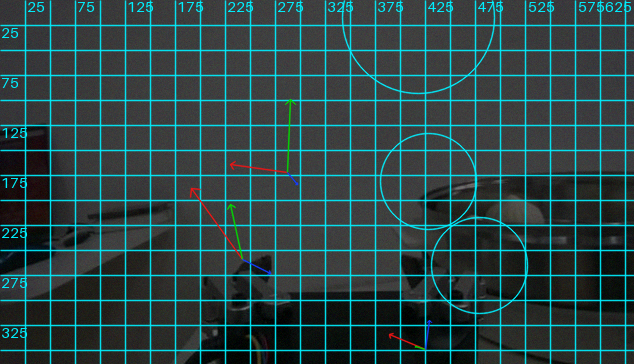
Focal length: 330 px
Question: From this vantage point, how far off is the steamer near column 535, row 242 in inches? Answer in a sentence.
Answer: The distance from the camera to the steamer near column 535, row 242 is 10.5 inches.

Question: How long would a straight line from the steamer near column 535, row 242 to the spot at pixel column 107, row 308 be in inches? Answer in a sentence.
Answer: A straight line from the steamer near column 535, row 242 to the spot at pixel column 107, row 308 would be 31.0 inches long.

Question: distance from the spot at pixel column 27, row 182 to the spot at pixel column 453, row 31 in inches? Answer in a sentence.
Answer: The spot at pixel column 453, row 31 lies at a distance from the spot at pixel column 27, row 182 of about 34.9 inches.

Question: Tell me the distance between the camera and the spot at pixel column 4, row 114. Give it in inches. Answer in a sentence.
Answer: The spot at pixel column 4, row 114 has a depth from the camera of 25.8 inches.

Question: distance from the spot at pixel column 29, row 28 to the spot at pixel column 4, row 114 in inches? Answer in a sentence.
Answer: The Euclidean distance from the spot at pixel column 29, row 28 to the spot at pixel column 4, row 114 measures 7.1 inches.

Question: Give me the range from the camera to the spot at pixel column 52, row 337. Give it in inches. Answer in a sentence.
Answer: From where the picture was taken, the spot at pixel column 52, row 337 is about 27.3 inches away.

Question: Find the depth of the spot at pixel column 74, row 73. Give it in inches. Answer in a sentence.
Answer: The spot at pixel column 74, row 73 appears at a camera distance of 25.4 inches.

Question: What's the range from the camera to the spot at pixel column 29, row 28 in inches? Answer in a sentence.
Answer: The range from the camera to the spot at pixel column 29, row 28 is 25.2 inches.

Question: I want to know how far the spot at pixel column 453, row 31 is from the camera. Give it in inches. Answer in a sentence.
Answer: The distance between the lens and the spot at pixel column 453, row 31 is 24.6 inches.

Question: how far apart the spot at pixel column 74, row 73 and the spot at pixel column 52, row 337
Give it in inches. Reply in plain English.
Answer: Straight-line distance, the spot at pixel column 74, row 73 to the spot at pixel column 52, row 337: 22.0 inches.

